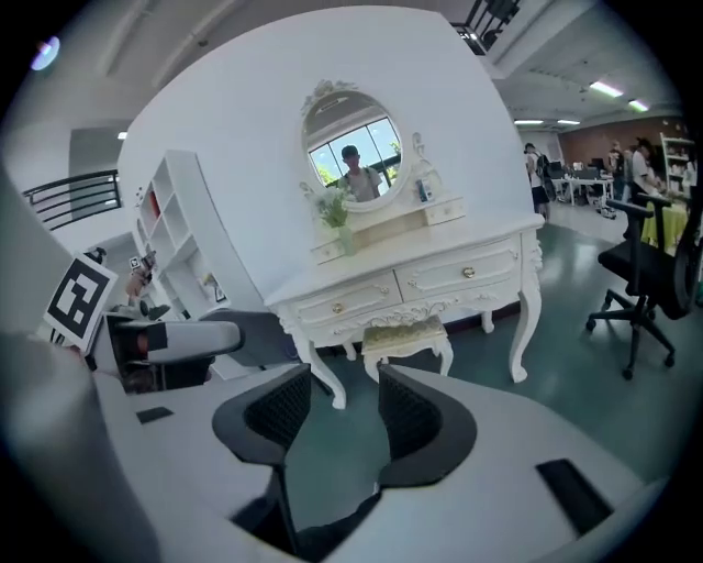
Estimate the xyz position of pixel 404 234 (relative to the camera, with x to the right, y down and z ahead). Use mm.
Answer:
(229, -208, 665)

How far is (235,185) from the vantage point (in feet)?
2.698

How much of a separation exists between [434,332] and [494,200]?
710mm

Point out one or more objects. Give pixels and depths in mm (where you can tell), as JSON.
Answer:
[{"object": "oval mirror", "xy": [354, 145]}, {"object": "stool", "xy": [405, 337], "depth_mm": 636}]

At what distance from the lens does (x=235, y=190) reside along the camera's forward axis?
2.747 ft

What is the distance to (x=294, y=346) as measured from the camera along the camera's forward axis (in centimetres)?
74.8

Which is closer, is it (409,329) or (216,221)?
(409,329)

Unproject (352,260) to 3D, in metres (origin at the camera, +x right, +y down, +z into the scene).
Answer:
(0.008, -0.092, 0.627)

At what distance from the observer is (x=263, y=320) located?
649 millimetres

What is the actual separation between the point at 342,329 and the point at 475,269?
0.460 meters

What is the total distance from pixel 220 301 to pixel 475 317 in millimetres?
1884

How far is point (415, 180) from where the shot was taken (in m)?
0.640

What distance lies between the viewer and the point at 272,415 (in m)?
0.070

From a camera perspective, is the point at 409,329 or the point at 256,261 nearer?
the point at 409,329

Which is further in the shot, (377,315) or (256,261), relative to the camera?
(256,261)

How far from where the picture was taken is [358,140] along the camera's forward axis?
64.5cm

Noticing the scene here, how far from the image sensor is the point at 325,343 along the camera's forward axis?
0.616 meters

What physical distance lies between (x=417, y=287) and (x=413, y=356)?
722 millimetres
